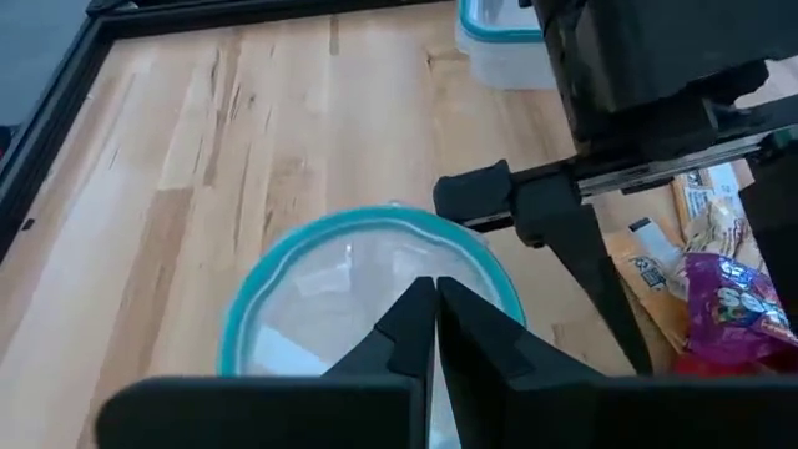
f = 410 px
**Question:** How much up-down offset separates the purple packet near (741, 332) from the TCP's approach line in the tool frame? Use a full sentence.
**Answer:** The gripper's vertical error to the purple packet near (741, 332), expressed in its own frame, is 1.9 inches down.

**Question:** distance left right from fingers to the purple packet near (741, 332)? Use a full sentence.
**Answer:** The lateral shift required before the jaws line up with the purple packet near (741, 332) is 5.5 inches to the right.

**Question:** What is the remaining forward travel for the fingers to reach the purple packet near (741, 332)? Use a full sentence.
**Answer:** The approach-axis offset between the TCP and the purple packet near (741, 332) is 2.2 inches.

